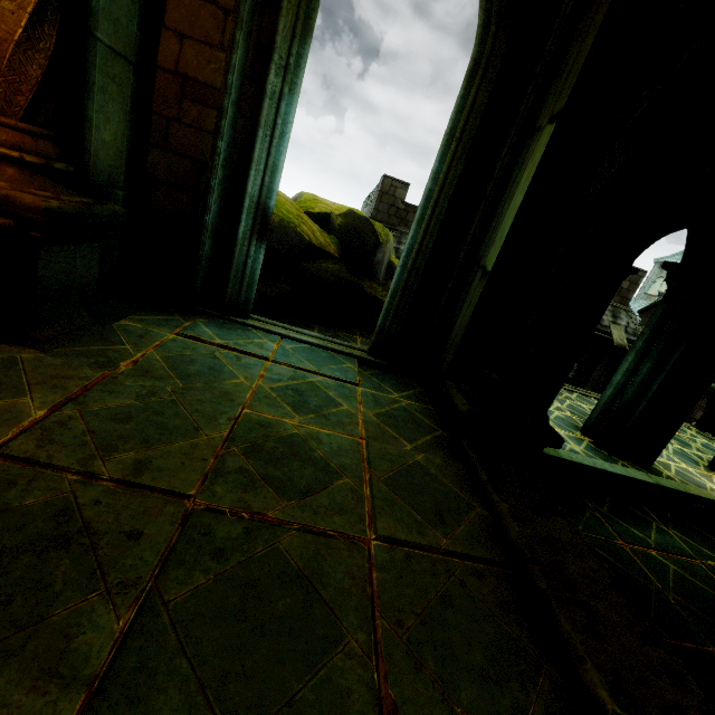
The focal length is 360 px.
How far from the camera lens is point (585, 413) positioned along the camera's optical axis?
811 centimetres

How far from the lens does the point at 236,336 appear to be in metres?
4.40

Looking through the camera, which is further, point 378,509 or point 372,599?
point 378,509

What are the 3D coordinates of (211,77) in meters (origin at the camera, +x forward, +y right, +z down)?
(3.80, -1.55, -2.98)

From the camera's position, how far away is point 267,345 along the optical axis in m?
4.46

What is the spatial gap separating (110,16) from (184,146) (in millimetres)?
1105

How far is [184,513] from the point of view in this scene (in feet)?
6.56

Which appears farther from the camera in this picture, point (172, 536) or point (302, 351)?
point (302, 351)

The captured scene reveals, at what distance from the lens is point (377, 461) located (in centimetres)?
295

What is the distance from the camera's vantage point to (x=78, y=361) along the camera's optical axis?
117 inches

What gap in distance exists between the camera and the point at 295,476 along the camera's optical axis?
8.36ft

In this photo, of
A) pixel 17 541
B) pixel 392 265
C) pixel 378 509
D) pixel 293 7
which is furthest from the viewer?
pixel 392 265

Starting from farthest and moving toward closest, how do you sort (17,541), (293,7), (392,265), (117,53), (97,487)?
(392,265), (293,7), (117,53), (97,487), (17,541)

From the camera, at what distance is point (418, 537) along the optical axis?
2328 millimetres

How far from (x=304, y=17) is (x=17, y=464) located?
4.83 metres

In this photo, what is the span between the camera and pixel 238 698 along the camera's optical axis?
1374 millimetres

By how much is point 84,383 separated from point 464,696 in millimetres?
3052

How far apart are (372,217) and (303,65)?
13672 mm

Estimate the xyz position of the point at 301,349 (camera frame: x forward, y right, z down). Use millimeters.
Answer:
(4727, -746, -111)

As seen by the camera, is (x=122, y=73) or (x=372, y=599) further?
(x=122, y=73)

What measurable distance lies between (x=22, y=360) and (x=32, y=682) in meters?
2.33

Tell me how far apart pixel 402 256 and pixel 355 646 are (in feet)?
13.7

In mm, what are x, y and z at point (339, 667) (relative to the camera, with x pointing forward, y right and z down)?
(1576, -81, 1367)
